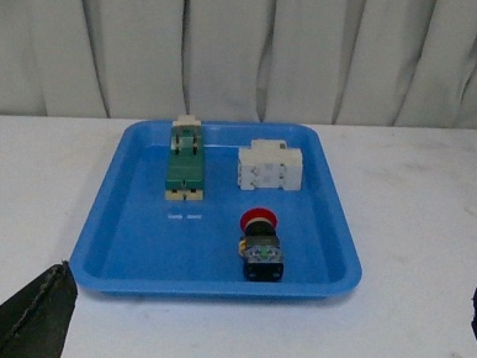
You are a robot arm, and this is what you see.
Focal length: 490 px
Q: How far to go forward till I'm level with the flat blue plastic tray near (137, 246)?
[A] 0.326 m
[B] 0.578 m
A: A
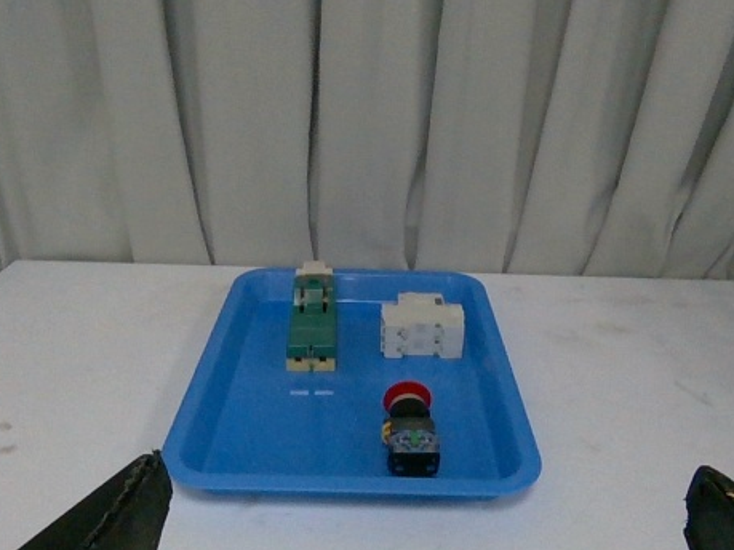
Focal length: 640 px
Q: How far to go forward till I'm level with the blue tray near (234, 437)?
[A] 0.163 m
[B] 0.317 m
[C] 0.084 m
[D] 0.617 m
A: B
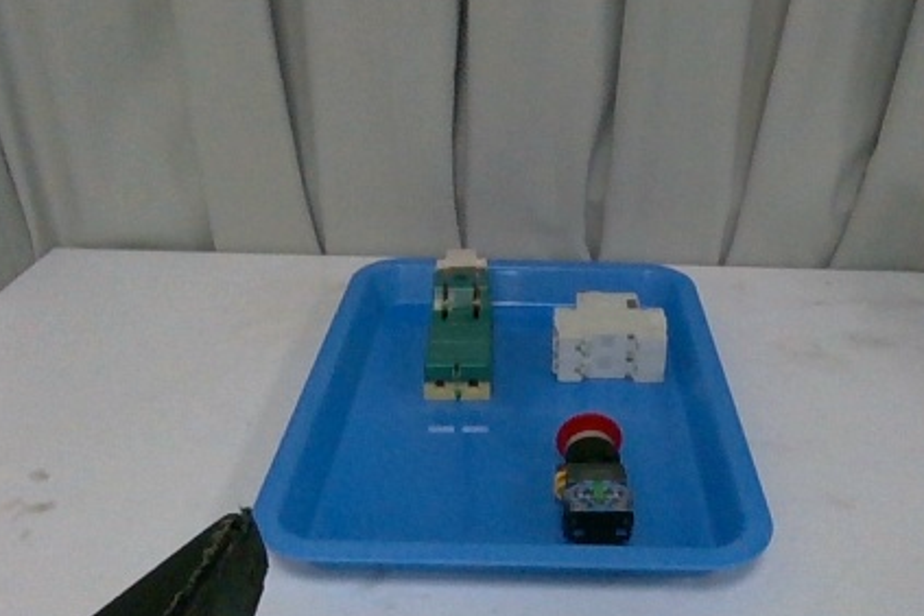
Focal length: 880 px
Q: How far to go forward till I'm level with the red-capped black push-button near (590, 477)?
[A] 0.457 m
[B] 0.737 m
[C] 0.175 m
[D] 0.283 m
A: D
